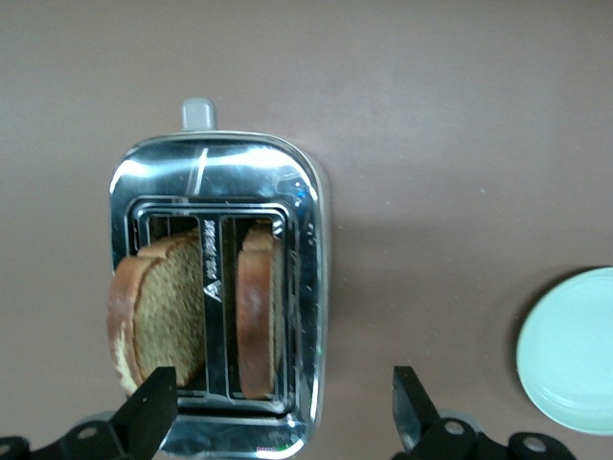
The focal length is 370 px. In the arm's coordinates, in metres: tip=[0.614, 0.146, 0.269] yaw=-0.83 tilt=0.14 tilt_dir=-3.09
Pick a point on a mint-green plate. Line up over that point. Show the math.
Mint-green plate: pixel (565, 345)
Going straight down, the gripper lands at: (306, 297)
Error right in the image: about 0.286 m
Error up in the image: about -0.122 m
Image right, in the arm's axes = (cos(yaw), sin(yaw)) = (cos(-0.83), sin(-0.83)) = (0.675, -0.738)
Image up, in the arm's axes = (-sin(yaw), cos(yaw)) = (0.738, 0.675)
Move = error right * image right + error up * image up = 0.286 * (0.675, -0.738) + (-0.122) * (0.738, 0.675) = (0.103, -0.293) m
Goal = tip + move = (0.614, 0.146) + (0.103, -0.293) = (0.717, -0.147) m
Distance to move = sqrt(0.103^2 + (-0.293)^2) = 0.311 m
Already lined up (within 0.02 m)? 0.311 >= 0.02, so no
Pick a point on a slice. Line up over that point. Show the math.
Slice: pixel (156, 302)
Going straight down, the gripper lands at: (306, 297)
Error right in the image: about -0.094 m
Error up in the image: about 0.005 m
Image right, in the arm's axes = (cos(yaw), sin(yaw)) = (cos(-0.83), sin(-0.83)) = (0.675, -0.738)
Image up, in the arm's axes = (-sin(yaw), cos(yaw)) = (0.738, 0.675)
Move = error right * image right + error up * image up = -0.094 * (0.675, -0.738) + 0.005 * (0.738, 0.675) = (-0.060, 0.073) m
Goal = tip + move = (0.614, 0.146) + (-0.060, 0.073) = (0.554, 0.219) m
Distance to move = sqrt((-0.060)^2 + 0.073^2) = 0.094 m
Already lined up (within 0.02 m)? 0.094 >= 0.02, so no
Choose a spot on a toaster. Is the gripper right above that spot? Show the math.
Toaster: pixel (203, 179)
Going straight down, the gripper lands at: (306, 297)
Error right in the image: about -0.067 m
Error up in the image: about 0.082 m
Image right, in the arm's axes = (cos(yaw), sin(yaw)) = (cos(-0.83), sin(-0.83)) = (0.675, -0.738)
Image up, in the arm's axes = (-sin(yaw), cos(yaw)) = (0.738, 0.675)
Move = error right * image right + error up * image up = -0.067 * (0.675, -0.738) + 0.082 * (0.738, 0.675) = (0.015, 0.105) m
Goal = tip + move = (0.614, 0.146) + (0.015, 0.105) = (0.629, 0.251) m
Distance to move = sqrt(0.015^2 + 0.105^2) = 0.106 m
Lined up (within 0.02 m)? 0.106 >= 0.02, so no
